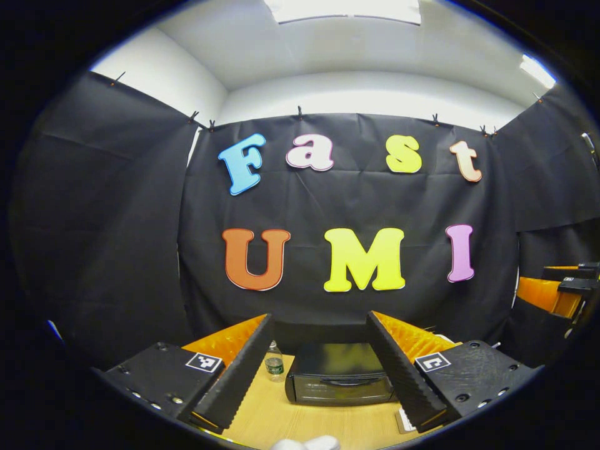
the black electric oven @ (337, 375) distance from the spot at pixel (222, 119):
208.2 cm
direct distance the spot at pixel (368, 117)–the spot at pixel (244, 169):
72.7 cm
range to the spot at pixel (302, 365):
38.2 cm
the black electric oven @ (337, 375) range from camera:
32.7 cm
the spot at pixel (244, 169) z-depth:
90.6 cm
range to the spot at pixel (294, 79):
145.6 cm
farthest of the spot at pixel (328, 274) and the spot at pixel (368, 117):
the spot at pixel (368, 117)
